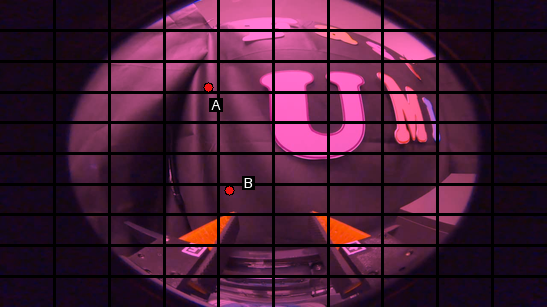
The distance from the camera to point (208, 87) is 33.2 centimeters.
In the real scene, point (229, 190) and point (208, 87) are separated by 35.9 centimeters, point to point.
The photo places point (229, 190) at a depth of 35.6 centimeters.
